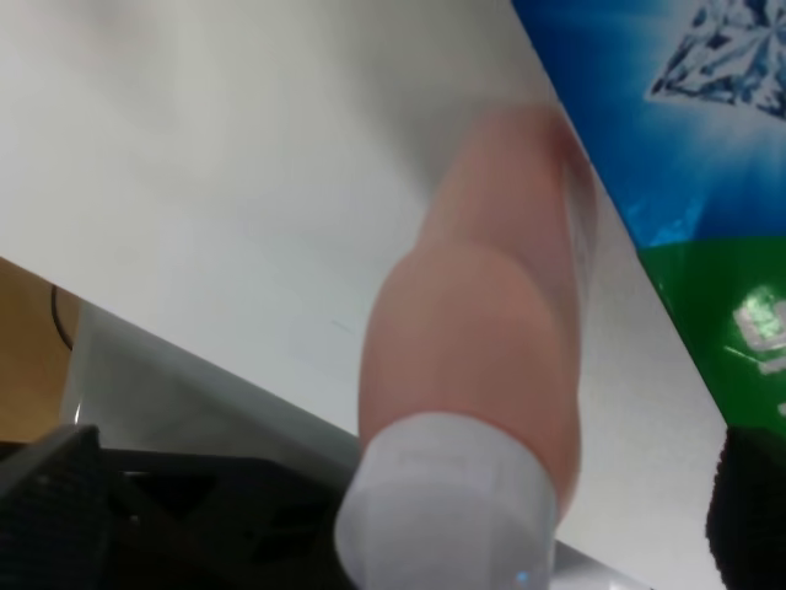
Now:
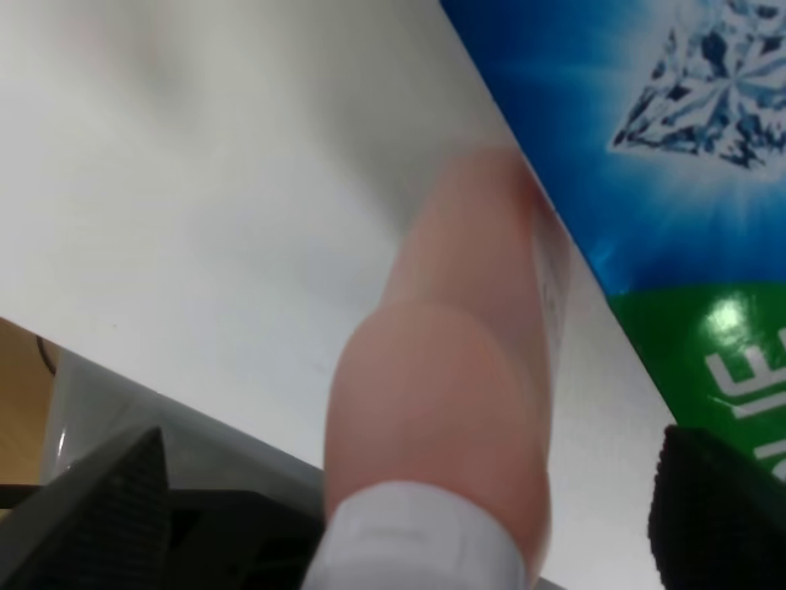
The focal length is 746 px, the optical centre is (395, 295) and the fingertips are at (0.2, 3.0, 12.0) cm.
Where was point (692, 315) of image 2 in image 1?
[723, 268]
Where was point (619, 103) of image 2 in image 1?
[659, 51]
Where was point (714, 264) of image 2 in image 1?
[747, 218]
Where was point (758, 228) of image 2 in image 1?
out of view
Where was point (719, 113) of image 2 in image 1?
[758, 63]
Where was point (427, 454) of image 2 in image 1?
[462, 386]
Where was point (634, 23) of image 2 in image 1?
out of view
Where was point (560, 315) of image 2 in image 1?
[589, 270]
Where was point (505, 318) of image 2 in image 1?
[538, 261]
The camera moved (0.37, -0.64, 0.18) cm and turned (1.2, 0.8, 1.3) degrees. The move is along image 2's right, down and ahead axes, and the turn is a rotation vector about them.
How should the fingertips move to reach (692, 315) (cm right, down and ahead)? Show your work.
Match in image 1: (723, 268)
Lens distortion: small
With the camera's turn undone = (723, 268) rotated by (-1.2, -0.8, -1.3) degrees = (710, 276)
Parallax in y = 276 − 315 = -39 px
Pixels from centre = 276 − 295 = -19 px
Depth = (focal length × move down − pixels from centre × move ahead) / parallax = (746 × (-0.64) − (-19) × 0.18) / (-39) = (-477.44 − (-3.42)) / (-39) = -474.02 / (-39) = 12.2 cm
Right of the camera = (x − centre x) × depth / focal length = (692 − 395) × 12.2 / 746 = 4.9 cm
Down from the camera = (y − centre y) × depth / focal length = (315 − 295) × 12.2 / 746 = 0.3 cm
From the fingertips = (right, down, depth) − fingertips = (4.9, 0.3, 12.2) − (0.2, 3.0, 12.0) = (4.7, -2.7, 0.2) cm
Would closing now pinch that exact spot? no
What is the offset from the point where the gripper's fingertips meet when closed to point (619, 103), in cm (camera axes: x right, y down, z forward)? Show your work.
Match in image 1: (659, 51)
Lens distortion: small
With the camera's turn undone = (659, 51) rotated by (-1.2, -0.8, -1.3) degrees = (640, 64)
Parallax in y = 64 − 103 = -39 px
Pixels from centre = 64 − 295 = -231 px
Depth = (focal length × move down − pixels from centre × move ahead) / parallax = (746 × (-0.64) − (-231) × 0.18) / (-39) = (-477.44 − (-41.58)) / (-39) = -435.86 / (-39) = 11.2 cm
Right of the camera = (x − centre x) × depth / focal length = (619 − 395) × 11.2 / 746 = 3.4 cm
Down from the camera = (y − centre y) × depth / focal length = (103 − 295) × 11.2 / 746 = -2.9 cm
From the fingertips = (right, down, depth) − fingertips = (3.4, -2.9, 11.2) − (0.2, 3.0, 12.0) = (3.2, -5.9, -0.8) cm
Would closing now pinch that exact spot? no
